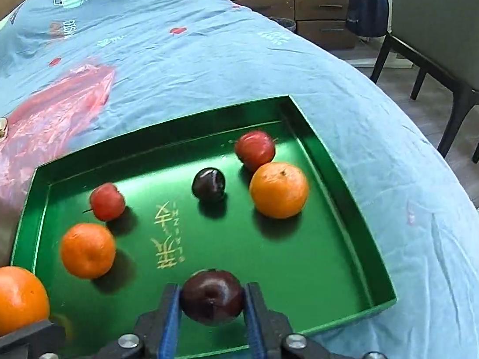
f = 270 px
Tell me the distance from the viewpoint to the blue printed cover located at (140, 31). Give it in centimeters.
The depth is 55.2 cm.
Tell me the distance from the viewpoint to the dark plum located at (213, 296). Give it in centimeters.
The depth is 10.5 cm.
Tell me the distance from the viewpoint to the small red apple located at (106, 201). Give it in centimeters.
The depth is 21.9 cm.
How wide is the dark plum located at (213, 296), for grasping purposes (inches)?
Probably around 1.0 in.
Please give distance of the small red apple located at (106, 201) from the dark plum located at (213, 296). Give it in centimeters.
Somewhere around 15.3 cm.
